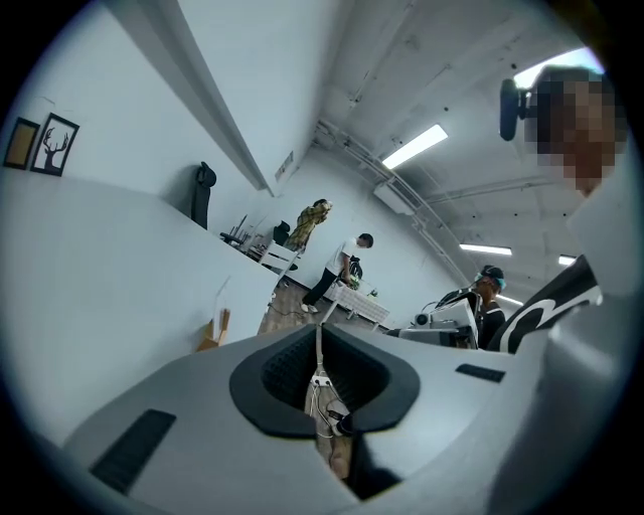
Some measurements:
[request] Give the depth of the point at column 267, row 195 relative to the camera. In feet, please. Answer in JSON.
[reply] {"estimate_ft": 8.7}
[request] Which of the point at column 364, row 180 and the point at column 384, row 306 is at the front, depth-wise? Answer in JSON.
[reply] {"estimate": "point at column 364, row 180"}
[request] Can you estimate how far the point at column 411, row 140 is from the point at column 420, row 235? In feet, please. Answer in JSON.
[reply] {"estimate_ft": 9.4}
[request] What distance is the point at column 276, row 181 from the camera at? In feet, please. Answer in JSON.
[reply] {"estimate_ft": 7.6}
[request] How far is the point at column 364, row 180 to the point at column 267, row 195? In feet, please. Answer in JSON.
[reply] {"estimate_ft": 7.0}
[request] Between the point at column 191, row 230 and the point at column 420, row 235, what's closest to the camera? Answer in JSON.
[reply] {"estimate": "point at column 191, row 230"}
[request] How far from the camera would you say the point at column 411, row 140 is? In feet, please. Answer in JSON.
[reply] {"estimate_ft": 4.6}
